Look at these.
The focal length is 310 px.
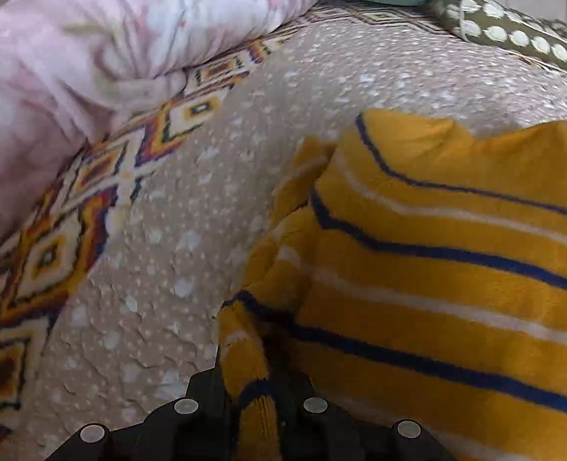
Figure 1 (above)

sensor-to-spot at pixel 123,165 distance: 29 cm
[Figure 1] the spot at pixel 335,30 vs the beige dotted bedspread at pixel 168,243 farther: the spot at pixel 335,30
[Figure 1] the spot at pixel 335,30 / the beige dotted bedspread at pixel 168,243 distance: 46 cm
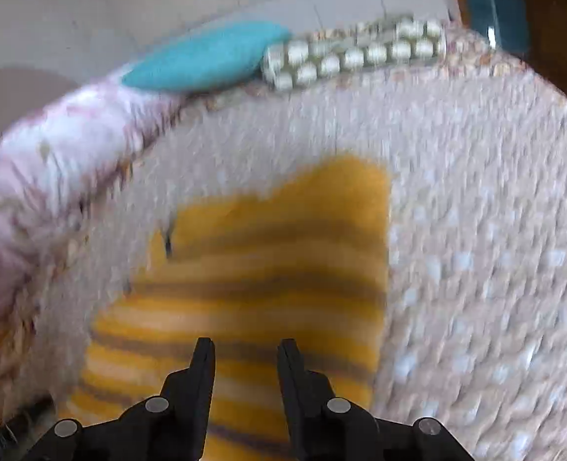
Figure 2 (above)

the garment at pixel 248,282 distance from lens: 19 cm
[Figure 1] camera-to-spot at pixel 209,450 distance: 6 cm
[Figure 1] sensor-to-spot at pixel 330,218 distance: 15 cm
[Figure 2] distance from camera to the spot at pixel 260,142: 46 cm
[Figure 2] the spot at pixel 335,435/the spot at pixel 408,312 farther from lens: the spot at pixel 408,312
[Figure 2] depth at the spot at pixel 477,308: 18 cm
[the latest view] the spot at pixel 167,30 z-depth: 168 cm
